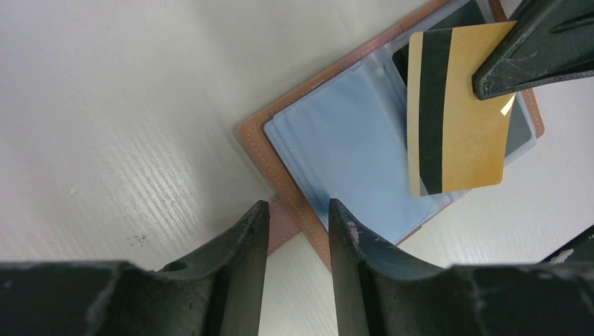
Counting everything to the gripper's left as seen by the camera, is the gold credit card seen at (457, 124) one of the things counted?
Answer:
no
From the camera's view, which side of the wallet seen at (324, 139) should you push, right or left, to slide it away from the gold credit card seen at (457, 124)?
Answer:
right
